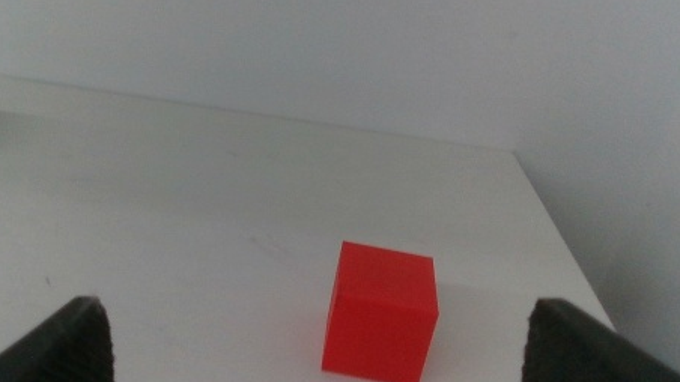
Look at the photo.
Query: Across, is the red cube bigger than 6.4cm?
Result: No
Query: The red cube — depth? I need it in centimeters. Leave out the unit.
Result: 32.7
